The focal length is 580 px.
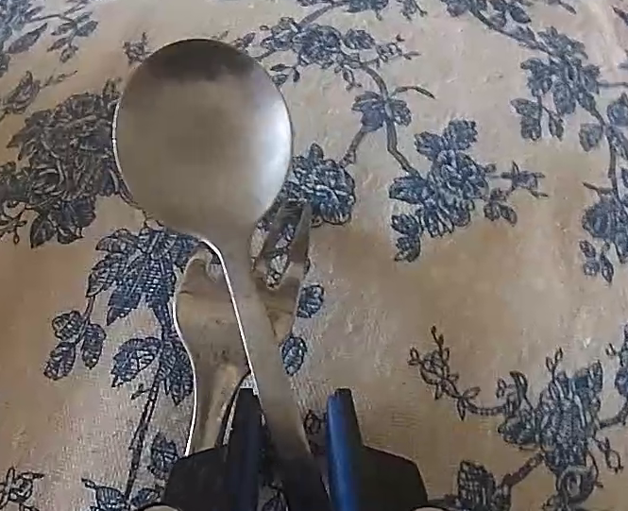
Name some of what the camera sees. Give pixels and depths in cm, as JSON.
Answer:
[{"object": "tablecloth", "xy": [579, 57], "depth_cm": 20.4}, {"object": "metal spoon", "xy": [201, 132], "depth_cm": 13.5}]

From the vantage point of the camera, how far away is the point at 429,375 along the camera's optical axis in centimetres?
13.5

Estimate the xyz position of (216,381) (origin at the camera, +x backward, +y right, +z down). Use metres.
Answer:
(-0.132, -0.022, 0.029)

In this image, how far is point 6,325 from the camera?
5.46 inches

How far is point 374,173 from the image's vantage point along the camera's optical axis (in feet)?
0.551

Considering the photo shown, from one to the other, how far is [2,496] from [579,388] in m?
0.144

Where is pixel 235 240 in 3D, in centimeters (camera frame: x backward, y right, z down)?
(-13.5, -1.8, -0.4)

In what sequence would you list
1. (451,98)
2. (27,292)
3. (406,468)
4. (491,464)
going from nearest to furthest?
(406,468) < (491,464) < (27,292) < (451,98)

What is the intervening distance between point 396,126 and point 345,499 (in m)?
0.123

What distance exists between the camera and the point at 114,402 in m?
0.129

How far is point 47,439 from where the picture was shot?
12.4 cm

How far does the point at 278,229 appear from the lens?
0.156 meters

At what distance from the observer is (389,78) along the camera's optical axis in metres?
0.190

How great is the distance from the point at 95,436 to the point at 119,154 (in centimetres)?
6.7

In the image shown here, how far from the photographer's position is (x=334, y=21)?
0.680 ft

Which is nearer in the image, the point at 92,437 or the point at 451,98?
the point at 92,437

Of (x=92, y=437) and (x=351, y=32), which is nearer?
(x=92, y=437)

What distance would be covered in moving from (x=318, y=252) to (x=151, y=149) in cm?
5.1
